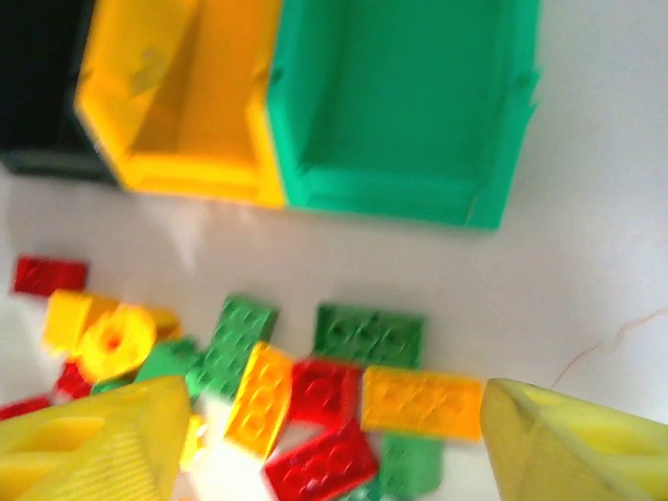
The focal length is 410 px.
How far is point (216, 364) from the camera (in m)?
0.26
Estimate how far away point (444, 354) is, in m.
0.24
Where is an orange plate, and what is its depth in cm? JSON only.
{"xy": [423, 401], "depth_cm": 22.4}
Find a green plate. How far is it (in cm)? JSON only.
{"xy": [371, 334], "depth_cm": 23.7}
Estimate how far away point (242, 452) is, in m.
0.27
